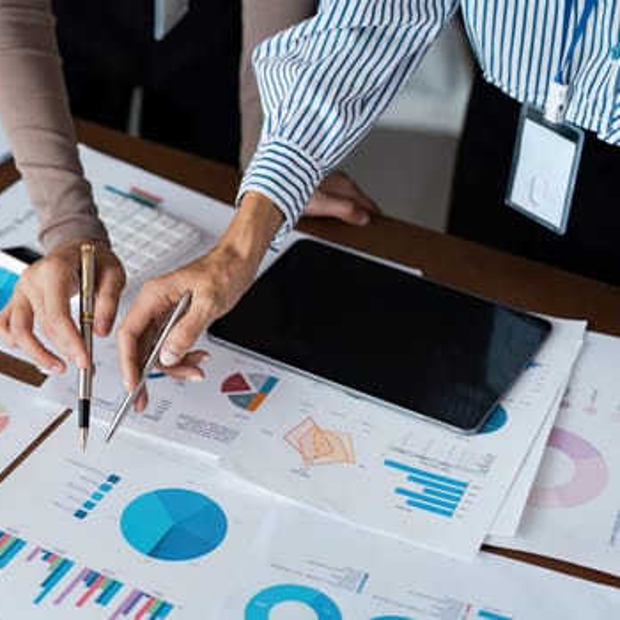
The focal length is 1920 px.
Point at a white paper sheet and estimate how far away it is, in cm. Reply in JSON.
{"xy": [401, 452], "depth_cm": 135.1}
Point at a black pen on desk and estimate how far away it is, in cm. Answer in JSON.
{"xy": [85, 339], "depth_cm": 136.9}
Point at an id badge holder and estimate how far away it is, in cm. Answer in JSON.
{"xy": [544, 169], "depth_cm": 148.9}
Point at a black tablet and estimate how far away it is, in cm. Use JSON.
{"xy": [385, 332], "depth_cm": 143.7}
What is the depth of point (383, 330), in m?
1.439
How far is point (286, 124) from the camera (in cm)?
143.0
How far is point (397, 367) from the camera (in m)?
1.407
